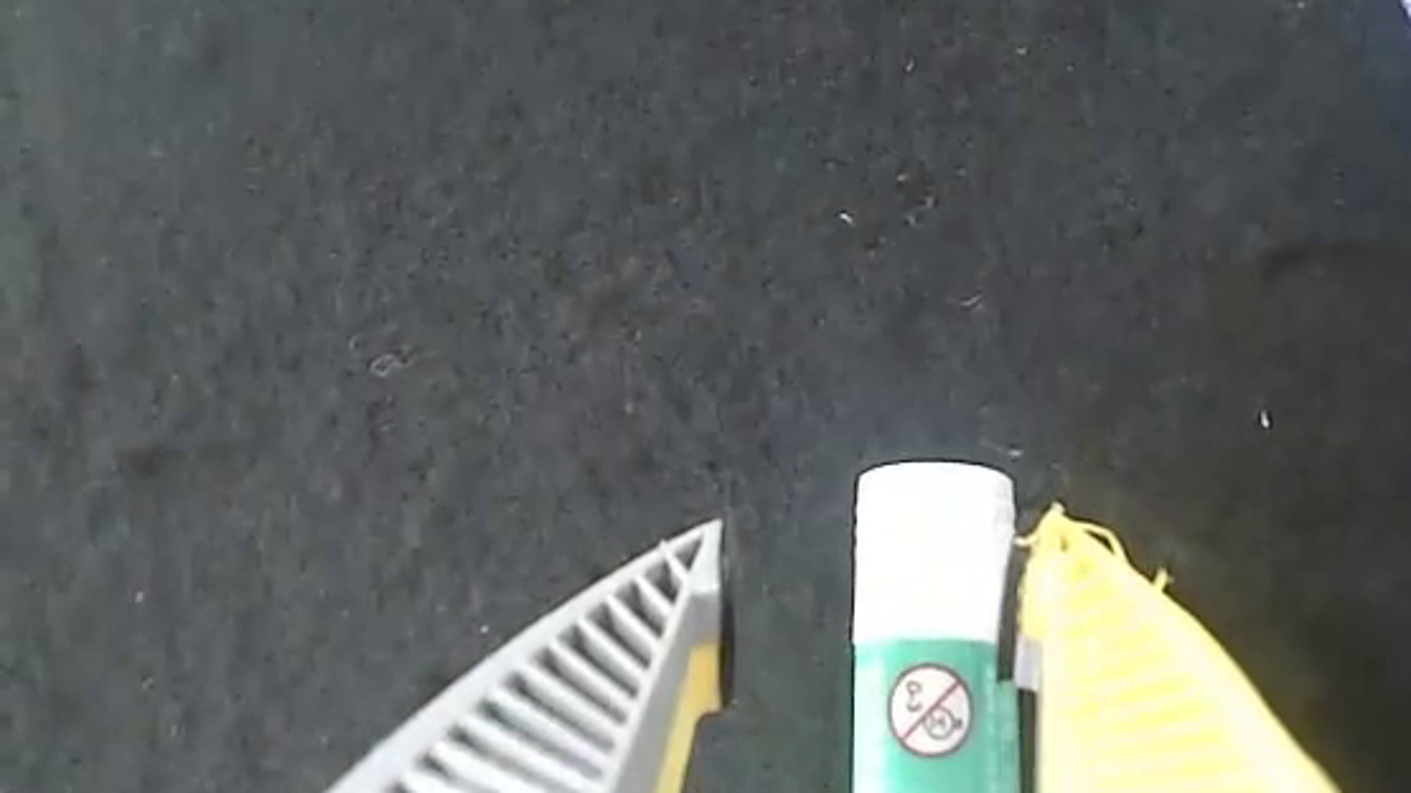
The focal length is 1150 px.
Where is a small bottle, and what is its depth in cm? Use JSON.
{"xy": [934, 710], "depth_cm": 13.6}
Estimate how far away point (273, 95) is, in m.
0.246
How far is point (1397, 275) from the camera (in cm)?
15.8
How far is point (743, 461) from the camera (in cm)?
18.1
